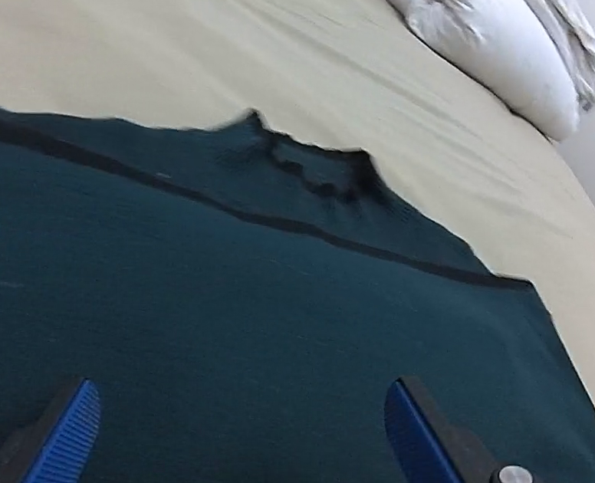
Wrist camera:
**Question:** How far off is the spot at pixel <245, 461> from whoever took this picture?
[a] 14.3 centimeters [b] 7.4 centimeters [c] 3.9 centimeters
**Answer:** a

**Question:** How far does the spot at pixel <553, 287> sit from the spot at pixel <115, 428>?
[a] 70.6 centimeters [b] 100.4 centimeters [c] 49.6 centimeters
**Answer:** c

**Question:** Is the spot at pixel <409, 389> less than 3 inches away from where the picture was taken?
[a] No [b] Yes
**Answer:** a

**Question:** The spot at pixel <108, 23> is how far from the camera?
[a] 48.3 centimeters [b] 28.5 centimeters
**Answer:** b

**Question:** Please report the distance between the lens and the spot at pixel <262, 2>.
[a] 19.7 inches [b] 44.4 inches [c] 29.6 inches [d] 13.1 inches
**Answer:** a

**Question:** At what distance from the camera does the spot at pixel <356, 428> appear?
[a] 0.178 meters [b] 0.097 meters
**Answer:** a

